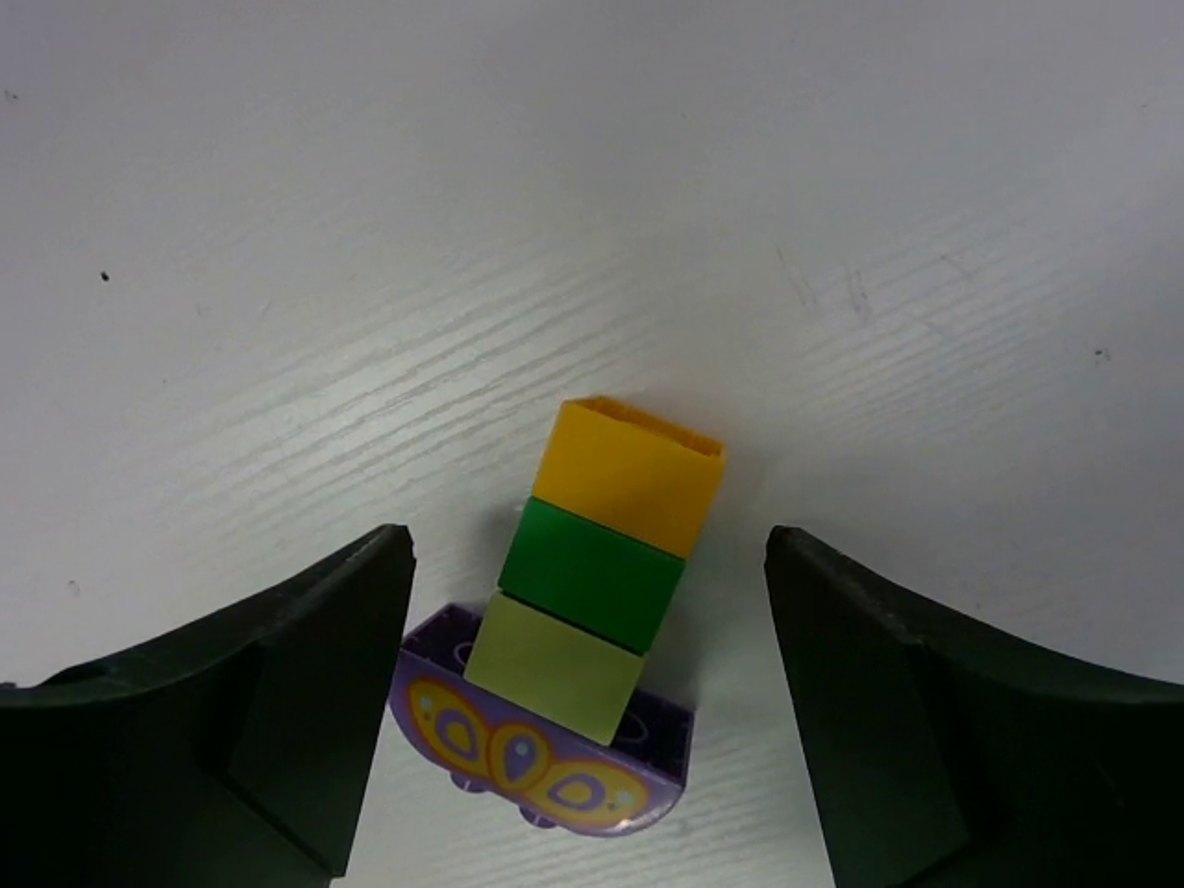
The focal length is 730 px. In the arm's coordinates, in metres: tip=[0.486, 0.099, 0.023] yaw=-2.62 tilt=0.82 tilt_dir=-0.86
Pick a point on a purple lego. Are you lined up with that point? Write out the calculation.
Purple lego: at (578, 785)
Going straight down, the gripper lands at: (585, 543)
Error right in the image ≈ 0.001 m
Error up in the image ≈ -0.044 m
Image right, in the arm's axes = (cos(yaw), sin(yaw)) = (cos(-2.62), sin(-2.62)) = (-0.867, -0.498)
Image up, in the arm's axes = (-sin(yaw), cos(yaw)) = (0.498, -0.867)
Move = error right * image right + error up * image up = 0.001 * (-0.867, -0.498) + (-0.044) * (0.498, -0.867) = (-0.023, 0.038) m
Goal = tip + move = (0.486, 0.099) + (-0.023, 0.038) = (0.463, 0.137) m
Length of the move = sqrt((-0.023)^2 + 0.038^2) = 0.044 m
Lined up (within 0.02 m)? 0.044 >= 0.02, so no
